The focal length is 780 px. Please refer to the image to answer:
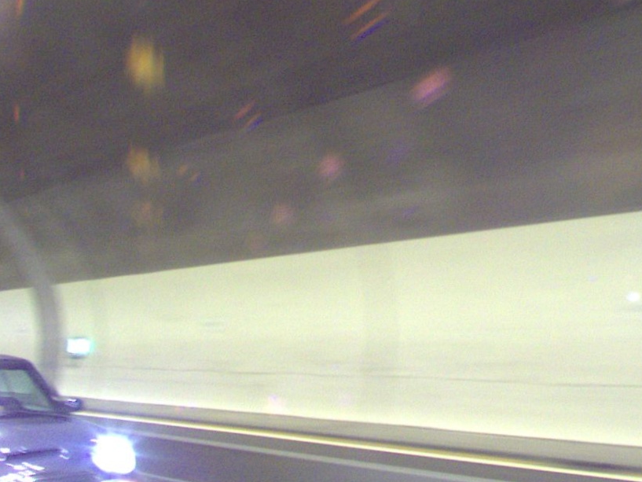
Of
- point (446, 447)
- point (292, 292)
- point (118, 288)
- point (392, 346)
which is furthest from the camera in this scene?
point (118, 288)

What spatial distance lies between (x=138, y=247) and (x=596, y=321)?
1148cm

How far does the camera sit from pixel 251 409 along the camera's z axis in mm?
15364

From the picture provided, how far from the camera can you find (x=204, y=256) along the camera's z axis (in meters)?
16.8

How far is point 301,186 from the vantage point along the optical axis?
13.8 m

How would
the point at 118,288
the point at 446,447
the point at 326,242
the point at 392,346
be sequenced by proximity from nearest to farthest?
the point at 446,447 < the point at 392,346 < the point at 326,242 < the point at 118,288

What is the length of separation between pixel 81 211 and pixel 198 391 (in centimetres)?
537

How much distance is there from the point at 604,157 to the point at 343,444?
5052mm

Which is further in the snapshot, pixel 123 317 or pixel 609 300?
pixel 123 317

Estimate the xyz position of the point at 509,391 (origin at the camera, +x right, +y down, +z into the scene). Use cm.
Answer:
(273, 211, 1098)

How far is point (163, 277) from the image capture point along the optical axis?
1824 centimetres

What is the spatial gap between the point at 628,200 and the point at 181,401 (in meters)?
11.0

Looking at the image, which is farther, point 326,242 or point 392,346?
point 326,242

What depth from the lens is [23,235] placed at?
2218cm

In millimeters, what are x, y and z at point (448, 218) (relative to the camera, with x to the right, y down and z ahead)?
(1939, -331, 11833)

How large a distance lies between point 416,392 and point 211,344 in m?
6.04

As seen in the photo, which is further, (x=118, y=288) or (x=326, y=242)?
(x=118, y=288)

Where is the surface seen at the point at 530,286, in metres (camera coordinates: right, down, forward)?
(3.00, 0.61, 10.96)

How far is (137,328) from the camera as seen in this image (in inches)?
760

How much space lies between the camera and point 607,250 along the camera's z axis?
9962 mm

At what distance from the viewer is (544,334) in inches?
422

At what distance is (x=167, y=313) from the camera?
18322mm

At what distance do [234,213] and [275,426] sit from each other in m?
4.51
